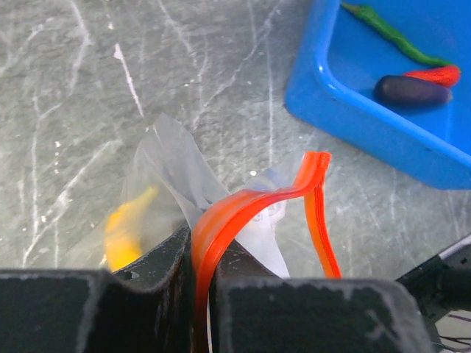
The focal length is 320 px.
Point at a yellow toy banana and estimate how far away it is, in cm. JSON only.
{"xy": [122, 246], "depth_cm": 34.9}
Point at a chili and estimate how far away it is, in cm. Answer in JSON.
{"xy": [385, 29], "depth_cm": 54.4}
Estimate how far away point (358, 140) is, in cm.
46.0
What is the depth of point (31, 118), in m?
0.344
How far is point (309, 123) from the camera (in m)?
0.465
